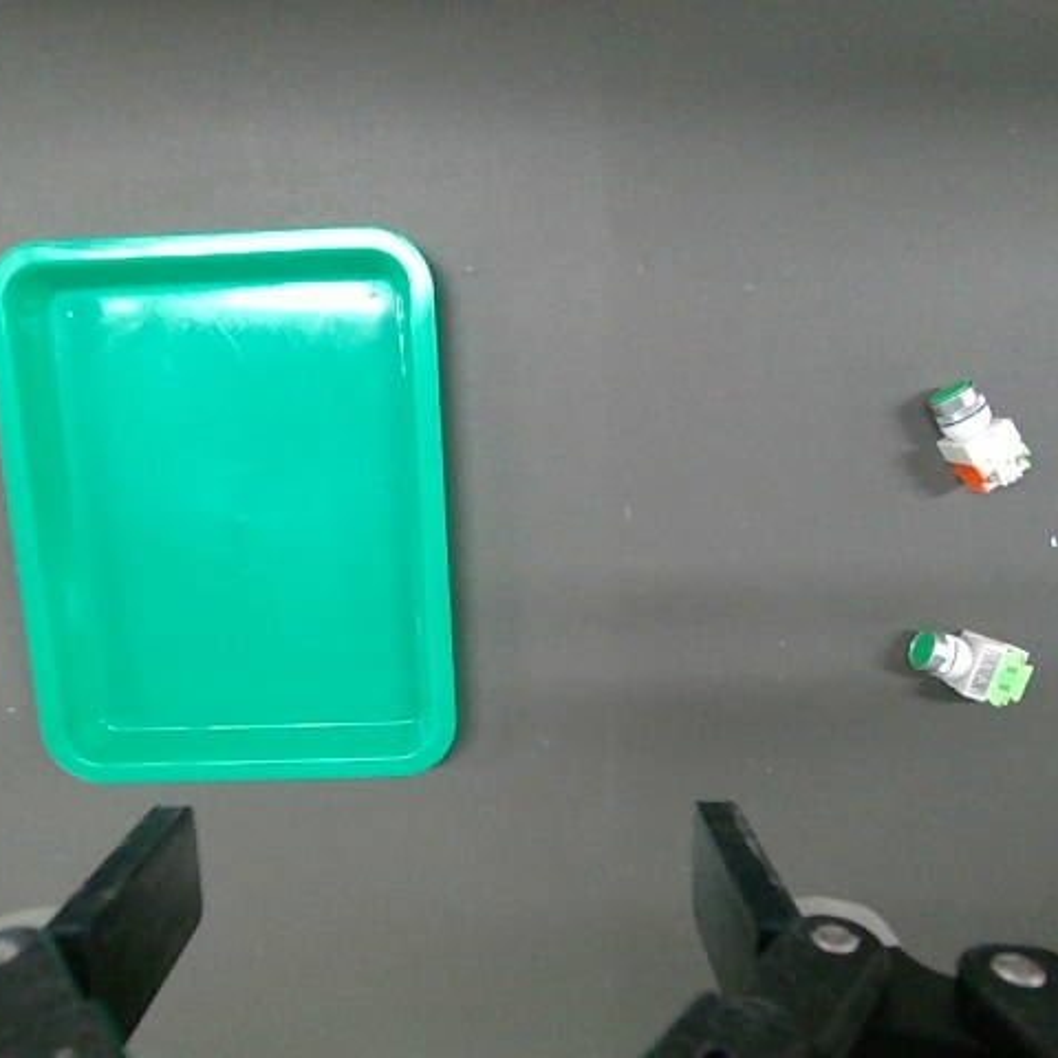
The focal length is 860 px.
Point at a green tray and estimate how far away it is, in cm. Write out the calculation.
Position in the image: (219, 406)
Opposite edges: (205, 236), (233, 780)
Apparent span = √((233 - 205)² + (780 - 236)²) = 545 px
Real span ≈ 32.9 cm
Depth = focal length × real span / apparent span = 860 × 32.9 / 545 = 51.9 cm
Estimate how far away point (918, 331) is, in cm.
51.0
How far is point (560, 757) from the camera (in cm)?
56.3
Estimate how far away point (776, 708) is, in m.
0.55
